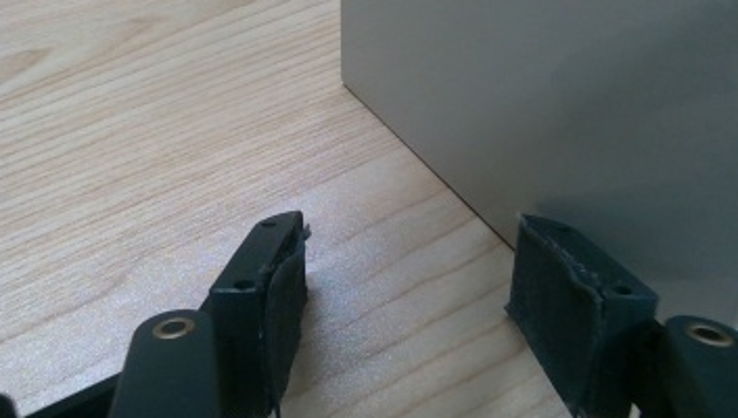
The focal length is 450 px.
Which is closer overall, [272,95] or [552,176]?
[552,176]

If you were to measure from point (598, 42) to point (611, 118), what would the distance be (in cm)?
1.2

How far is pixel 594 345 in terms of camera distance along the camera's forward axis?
0.07 m

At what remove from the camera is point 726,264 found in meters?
0.07

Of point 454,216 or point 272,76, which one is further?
point 272,76

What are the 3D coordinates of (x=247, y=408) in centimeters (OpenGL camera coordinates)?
(-1.9, -3.1, -7.0)

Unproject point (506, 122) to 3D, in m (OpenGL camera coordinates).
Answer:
(0.027, 0.017, -0.090)

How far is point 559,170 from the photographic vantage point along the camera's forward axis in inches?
3.34

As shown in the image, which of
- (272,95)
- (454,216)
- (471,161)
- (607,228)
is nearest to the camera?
(607,228)

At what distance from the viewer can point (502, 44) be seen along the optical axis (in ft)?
0.27

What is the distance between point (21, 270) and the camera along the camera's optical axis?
0.354 feet

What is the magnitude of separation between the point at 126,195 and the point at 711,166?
0.13 m

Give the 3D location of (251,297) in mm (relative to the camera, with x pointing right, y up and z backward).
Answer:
(-17, -13, -67)

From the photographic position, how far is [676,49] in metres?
0.06

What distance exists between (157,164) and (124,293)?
0.128ft

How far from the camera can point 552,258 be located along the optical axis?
79 mm

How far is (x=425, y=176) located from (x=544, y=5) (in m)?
0.06

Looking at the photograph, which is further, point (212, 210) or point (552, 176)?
point (212, 210)

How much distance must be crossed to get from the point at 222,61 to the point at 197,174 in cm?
4.7

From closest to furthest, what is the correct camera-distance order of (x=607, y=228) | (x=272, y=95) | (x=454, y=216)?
(x=607, y=228) < (x=454, y=216) < (x=272, y=95)

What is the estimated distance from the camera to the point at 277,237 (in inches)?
3.32

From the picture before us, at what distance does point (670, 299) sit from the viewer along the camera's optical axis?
7.8 cm
